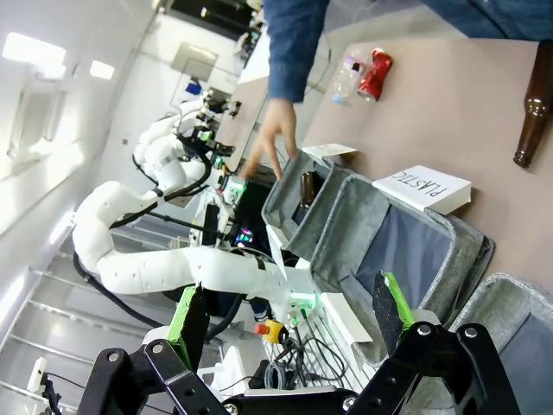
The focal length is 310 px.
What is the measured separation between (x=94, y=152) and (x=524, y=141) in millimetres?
5359

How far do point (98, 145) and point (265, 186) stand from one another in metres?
3.910

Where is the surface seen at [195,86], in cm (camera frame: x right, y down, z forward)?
(-148.0, -231.8, 535.2)

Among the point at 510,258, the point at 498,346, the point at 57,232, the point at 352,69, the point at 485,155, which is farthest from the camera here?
the point at 57,232

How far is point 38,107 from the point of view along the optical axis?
2373 millimetres

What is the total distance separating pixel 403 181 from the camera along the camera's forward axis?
0.460m

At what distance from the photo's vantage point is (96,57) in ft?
10.608

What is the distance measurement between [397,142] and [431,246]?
9.83 inches

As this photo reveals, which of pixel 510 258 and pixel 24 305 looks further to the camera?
pixel 24 305

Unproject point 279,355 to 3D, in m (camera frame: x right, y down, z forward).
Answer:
(0.010, 0.455, 0.942)

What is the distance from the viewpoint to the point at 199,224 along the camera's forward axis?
2211mm

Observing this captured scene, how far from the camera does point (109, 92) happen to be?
417.5 cm

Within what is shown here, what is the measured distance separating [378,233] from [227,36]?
589.0cm

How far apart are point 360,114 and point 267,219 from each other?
37.3cm

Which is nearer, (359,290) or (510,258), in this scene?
(510,258)

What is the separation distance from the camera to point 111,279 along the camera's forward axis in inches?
28.33

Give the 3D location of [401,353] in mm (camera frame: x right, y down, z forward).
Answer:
(39, 44, 87)

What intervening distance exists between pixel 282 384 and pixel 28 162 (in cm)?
328.7

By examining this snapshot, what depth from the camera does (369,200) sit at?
1.919ft

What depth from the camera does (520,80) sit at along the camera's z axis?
1.163 ft

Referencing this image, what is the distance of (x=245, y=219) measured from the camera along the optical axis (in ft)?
6.912

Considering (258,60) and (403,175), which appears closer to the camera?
(403,175)

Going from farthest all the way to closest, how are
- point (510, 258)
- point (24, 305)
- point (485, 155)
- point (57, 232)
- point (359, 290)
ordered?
point (57, 232) > point (24, 305) > point (359, 290) > point (485, 155) > point (510, 258)
